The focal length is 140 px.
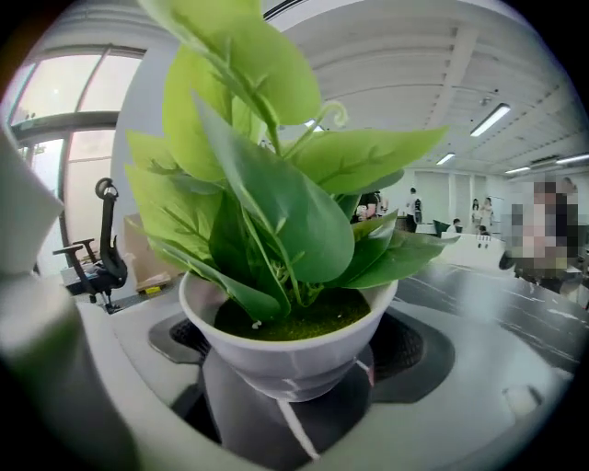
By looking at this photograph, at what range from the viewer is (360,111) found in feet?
6.23

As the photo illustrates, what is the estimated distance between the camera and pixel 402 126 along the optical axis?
6.804ft
